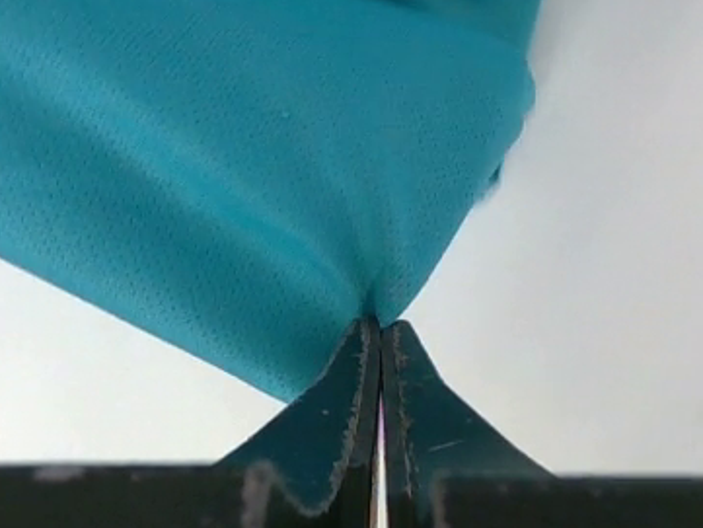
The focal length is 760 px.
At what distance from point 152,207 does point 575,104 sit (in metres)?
0.160

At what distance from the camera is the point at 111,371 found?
12.61 inches

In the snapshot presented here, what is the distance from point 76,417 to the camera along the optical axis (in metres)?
0.333

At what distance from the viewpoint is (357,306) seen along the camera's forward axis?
0.147 m

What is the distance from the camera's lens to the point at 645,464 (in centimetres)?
29.4

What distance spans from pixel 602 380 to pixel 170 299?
0.194 meters

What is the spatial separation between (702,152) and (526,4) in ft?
0.253

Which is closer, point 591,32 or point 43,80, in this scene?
point 43,80

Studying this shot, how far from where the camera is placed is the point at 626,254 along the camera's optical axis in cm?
26.4

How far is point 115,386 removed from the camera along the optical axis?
12.71 inches

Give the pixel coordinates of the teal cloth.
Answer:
(147,123)

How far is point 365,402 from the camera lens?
100mm

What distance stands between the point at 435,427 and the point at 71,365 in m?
0.265

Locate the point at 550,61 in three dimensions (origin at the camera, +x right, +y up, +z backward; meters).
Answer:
(0.065, 0.066, -0.245)

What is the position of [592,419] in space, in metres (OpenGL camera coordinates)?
(0.093, -0.060, -0.290)

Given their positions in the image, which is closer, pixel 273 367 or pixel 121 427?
pixel 273 367

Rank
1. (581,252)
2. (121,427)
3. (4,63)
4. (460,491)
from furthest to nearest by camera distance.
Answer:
(121,427) → (581,252) → (4,63) → (460,491)

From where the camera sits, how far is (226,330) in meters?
0.146
